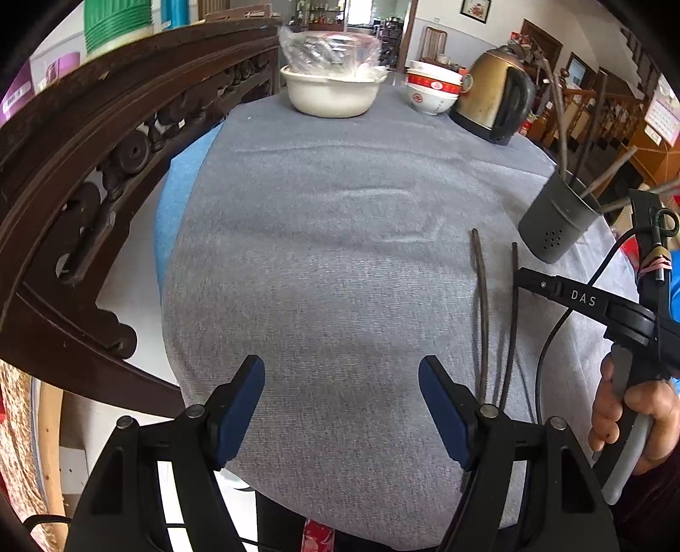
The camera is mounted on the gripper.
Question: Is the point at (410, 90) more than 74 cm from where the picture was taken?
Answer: no

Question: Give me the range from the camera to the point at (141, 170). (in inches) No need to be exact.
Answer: 9 in

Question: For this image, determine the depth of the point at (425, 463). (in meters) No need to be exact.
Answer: 0.14 m

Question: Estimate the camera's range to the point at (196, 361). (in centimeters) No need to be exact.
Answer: 16 cm

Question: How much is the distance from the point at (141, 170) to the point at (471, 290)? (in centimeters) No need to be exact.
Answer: 41 cm

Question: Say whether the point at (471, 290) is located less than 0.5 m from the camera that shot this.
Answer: yes

